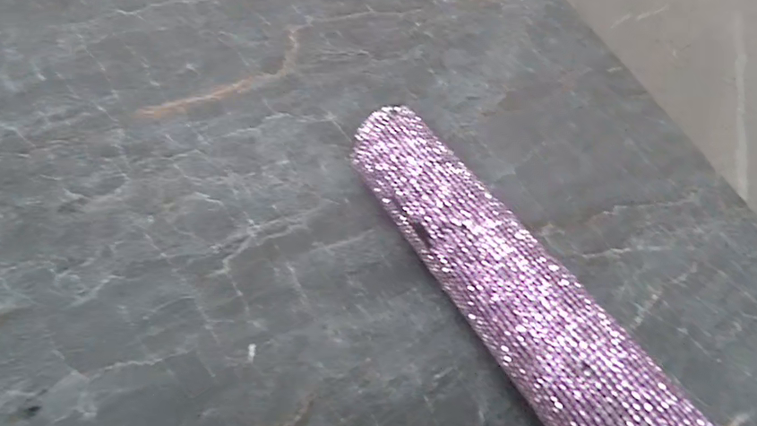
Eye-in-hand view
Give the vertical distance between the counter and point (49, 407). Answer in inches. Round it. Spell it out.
Zero inches
